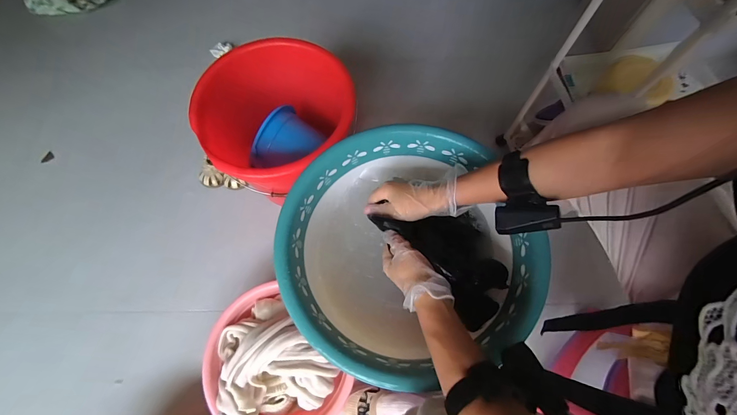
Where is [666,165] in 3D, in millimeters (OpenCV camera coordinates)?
(259, -36, 275)

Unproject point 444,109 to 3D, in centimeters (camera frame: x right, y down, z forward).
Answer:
(32.5, -41.9, 134.7)

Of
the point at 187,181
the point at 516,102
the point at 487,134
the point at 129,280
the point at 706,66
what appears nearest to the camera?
the point at 706,66

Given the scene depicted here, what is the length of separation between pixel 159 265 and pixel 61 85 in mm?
769

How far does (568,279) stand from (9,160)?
1616mm

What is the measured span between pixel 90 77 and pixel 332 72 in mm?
948

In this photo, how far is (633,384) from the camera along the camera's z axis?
0.373 m

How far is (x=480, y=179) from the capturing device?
0.409 metres

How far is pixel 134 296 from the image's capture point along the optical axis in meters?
0.807

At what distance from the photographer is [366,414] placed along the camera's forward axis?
669 mm

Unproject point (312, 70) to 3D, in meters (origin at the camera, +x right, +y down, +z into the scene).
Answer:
(-0.130, -0.316, 0.725)

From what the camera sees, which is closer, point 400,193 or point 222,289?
point 400,193

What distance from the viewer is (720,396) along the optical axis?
0.547ft

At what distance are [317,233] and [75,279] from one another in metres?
0.757

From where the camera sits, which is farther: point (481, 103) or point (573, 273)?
point (481, 103)

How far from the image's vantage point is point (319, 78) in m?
0.740

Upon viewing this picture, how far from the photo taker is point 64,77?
1.074 meters

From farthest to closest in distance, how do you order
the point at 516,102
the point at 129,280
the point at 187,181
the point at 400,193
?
the point at 516,102 > the point at 187,181 > the point at 129,280 > the point at 400,193

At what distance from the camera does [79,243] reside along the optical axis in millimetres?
870

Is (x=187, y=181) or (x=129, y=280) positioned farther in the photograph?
(x=187, y=181)

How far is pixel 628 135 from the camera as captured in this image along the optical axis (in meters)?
0.299

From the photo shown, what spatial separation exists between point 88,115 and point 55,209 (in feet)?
1.041

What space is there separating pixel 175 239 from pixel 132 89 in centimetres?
54.0
